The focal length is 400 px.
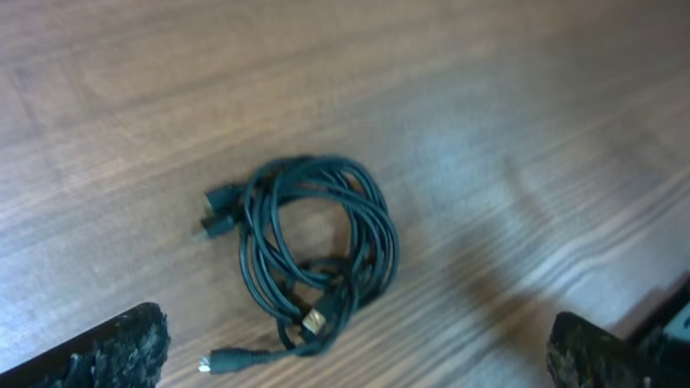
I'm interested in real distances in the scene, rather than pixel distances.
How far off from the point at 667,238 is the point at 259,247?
1.604 feet

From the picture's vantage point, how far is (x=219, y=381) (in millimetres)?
292

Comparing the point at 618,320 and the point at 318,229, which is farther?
the point at 618,320

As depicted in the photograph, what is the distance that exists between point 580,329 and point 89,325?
0.295 meters

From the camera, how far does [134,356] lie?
8.5 cm

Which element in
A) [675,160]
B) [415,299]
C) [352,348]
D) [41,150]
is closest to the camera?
[41,150]

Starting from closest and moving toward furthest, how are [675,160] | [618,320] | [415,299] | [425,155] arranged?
1. [415,299]
2. [425,155]
3. [618,320]
4. [675,160]

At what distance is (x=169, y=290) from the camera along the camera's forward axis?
0.953 ft

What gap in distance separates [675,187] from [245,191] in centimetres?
53.1

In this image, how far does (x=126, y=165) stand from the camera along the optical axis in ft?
0.962

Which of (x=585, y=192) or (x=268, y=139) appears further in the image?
(x=585, y=192)

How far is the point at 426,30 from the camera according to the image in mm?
397

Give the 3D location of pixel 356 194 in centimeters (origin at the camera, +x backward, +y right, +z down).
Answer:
(-33.0, 0.9, 0.0)

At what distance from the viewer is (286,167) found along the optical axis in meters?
0.308

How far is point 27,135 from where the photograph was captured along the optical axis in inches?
10.89

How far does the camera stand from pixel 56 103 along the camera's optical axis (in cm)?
28.5

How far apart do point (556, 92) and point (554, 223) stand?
0.498 feet

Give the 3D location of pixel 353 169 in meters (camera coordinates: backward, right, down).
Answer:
(-0.331, 0.007, -0.021)

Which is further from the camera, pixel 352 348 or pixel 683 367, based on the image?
pixel 683 367

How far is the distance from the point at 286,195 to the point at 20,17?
0.727 feet

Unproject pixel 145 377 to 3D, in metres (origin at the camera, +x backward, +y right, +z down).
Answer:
(-0.090, -0.043, 0.040)

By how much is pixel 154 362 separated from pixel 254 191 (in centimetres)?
21.7

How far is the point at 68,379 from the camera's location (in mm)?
67
